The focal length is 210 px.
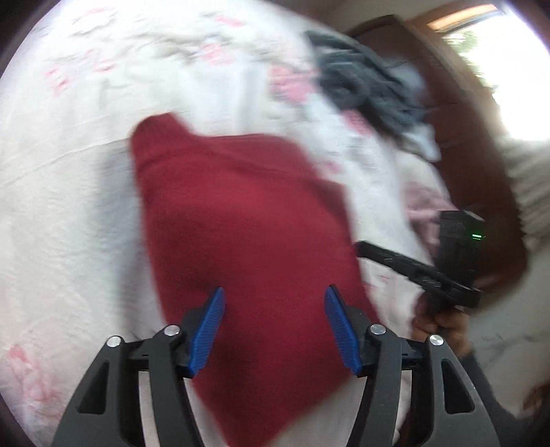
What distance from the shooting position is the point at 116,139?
0.498 feet

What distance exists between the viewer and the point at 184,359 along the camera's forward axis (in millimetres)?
62

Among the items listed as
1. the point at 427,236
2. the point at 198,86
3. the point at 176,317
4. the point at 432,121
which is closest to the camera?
the point at 176,317

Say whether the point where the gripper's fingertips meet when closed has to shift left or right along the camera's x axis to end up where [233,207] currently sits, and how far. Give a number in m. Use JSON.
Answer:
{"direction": "left", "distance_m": 0.032}

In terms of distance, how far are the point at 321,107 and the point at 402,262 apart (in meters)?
0.341

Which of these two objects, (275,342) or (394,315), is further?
(394,315)

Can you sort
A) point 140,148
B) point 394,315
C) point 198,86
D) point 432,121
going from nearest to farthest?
point 140,148 → point 198,86 → point 394,315 → point 432,121

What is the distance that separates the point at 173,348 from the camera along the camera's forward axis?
65mm

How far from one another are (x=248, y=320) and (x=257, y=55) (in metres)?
0.465

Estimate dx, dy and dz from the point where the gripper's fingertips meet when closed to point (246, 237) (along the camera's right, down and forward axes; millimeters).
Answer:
(-22, -33, 31)

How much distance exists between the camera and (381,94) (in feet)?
1.622

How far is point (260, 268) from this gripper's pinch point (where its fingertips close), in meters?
0.034

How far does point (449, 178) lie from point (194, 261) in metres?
1.088

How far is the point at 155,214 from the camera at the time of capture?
0.456 ft

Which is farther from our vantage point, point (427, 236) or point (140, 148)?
point (427, 236)

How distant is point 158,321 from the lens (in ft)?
0.453

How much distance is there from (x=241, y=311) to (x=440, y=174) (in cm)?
105.5

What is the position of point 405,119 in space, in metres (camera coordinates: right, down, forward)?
(0.462, -0.407, 0.566)

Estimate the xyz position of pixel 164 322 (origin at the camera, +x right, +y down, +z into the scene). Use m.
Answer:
(-0.087, 0.069, 0.141)

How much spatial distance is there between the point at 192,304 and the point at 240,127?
0.215 m

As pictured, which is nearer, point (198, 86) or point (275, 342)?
point (275, 342)

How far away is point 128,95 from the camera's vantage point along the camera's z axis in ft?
0.543

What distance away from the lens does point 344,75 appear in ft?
1.274

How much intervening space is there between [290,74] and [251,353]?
0.481 meters

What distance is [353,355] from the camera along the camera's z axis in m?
0.068

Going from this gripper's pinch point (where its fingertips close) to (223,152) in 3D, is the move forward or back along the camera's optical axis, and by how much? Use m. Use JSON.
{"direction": "forward", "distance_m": 0.060}

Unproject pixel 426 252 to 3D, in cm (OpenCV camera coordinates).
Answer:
(45.8, 5.5, 52.2)
